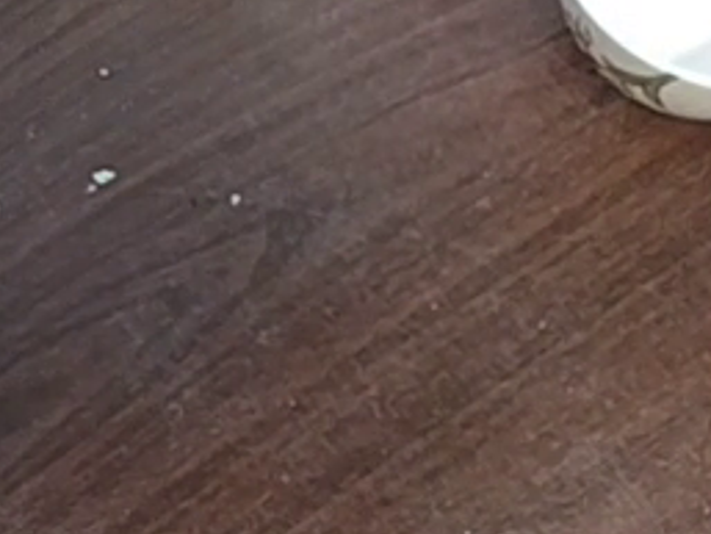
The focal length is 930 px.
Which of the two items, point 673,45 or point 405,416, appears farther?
point 673,45

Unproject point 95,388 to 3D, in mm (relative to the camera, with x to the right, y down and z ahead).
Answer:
(-95, 43, 329)

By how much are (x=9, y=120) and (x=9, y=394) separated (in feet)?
0.378

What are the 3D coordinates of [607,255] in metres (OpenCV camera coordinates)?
(0.091, -0.005, 0.330)

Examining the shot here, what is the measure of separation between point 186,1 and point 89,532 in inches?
8.53

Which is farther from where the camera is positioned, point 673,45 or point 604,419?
point 673,45

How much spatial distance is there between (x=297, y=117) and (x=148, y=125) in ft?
0.196

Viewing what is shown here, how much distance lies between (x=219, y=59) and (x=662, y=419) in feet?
0.722

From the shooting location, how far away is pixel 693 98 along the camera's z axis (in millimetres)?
296

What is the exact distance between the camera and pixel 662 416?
12.18 inches

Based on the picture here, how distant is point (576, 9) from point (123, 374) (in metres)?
0.203

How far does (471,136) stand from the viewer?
0.349m

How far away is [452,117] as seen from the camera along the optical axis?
13.87 inches

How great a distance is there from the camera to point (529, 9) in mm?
366

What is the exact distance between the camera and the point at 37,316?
0.340m

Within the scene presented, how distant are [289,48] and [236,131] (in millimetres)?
41

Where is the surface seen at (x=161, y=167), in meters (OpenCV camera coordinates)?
(-0.075, -0.039, 0.355)

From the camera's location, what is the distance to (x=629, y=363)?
1.038 feet

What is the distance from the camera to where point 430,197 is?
13.47 inches

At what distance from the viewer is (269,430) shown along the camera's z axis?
319mm
